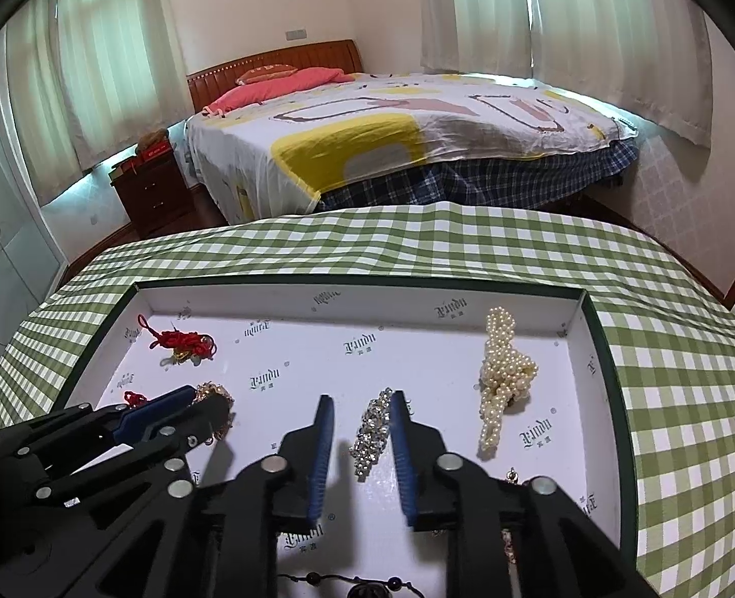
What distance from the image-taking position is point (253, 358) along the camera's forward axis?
0.597 ft

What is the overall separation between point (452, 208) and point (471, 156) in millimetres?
250

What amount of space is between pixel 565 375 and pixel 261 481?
0.158 metres

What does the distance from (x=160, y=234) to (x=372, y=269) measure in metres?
1.986

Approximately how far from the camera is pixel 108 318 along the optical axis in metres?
0.188

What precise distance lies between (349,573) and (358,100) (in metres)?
0.765

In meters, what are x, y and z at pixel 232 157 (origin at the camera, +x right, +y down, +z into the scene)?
(-0.252, -0.274, 0.510)

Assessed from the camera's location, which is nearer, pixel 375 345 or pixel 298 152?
pixel 375 345

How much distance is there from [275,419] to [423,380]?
0.267 feet

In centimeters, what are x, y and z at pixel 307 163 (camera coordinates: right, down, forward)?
(-7.4, -17.3, 36.5)

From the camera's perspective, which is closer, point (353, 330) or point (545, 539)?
point (545, 539)

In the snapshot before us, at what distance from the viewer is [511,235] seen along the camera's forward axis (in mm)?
287

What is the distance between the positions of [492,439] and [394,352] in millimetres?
72

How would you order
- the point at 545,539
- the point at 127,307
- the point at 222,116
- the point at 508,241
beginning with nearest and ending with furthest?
the point at 545,539 < the point at 127,307 < the point at 508,241 < the point at 222,116

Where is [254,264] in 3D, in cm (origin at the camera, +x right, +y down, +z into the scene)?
(-10.0, -3.2, 26.3)

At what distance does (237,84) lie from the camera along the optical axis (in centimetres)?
174.8

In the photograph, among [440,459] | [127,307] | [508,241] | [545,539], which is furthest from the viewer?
[508,241]

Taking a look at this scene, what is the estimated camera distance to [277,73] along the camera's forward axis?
1600mm

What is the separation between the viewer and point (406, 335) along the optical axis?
17.9 centimetres

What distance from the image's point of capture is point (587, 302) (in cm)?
13.8

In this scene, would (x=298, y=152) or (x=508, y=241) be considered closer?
(x=508, y=241)

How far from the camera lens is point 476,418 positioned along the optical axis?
0.451 ft

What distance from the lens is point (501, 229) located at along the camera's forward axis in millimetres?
293
